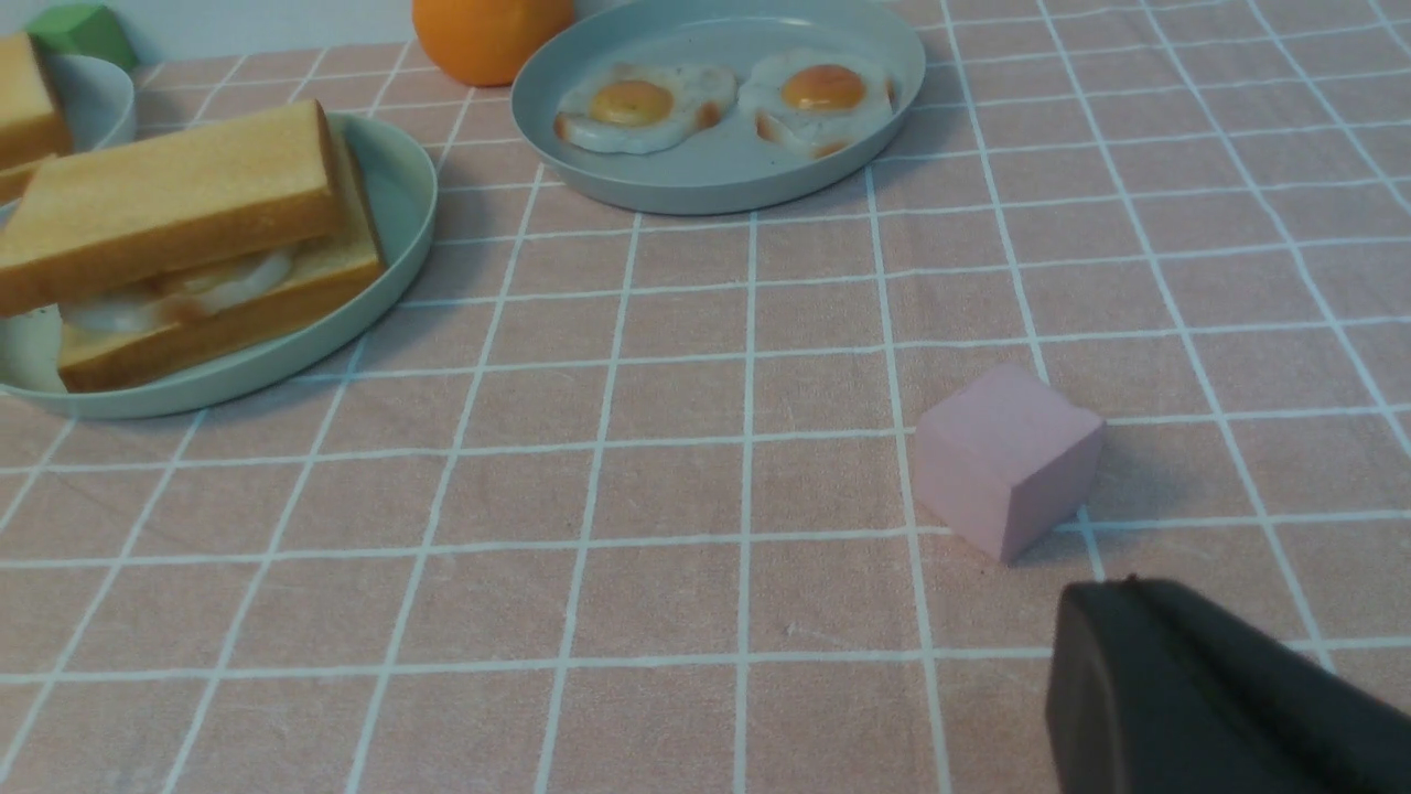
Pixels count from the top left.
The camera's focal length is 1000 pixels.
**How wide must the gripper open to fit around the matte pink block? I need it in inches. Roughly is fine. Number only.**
2

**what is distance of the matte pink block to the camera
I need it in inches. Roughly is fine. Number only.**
10

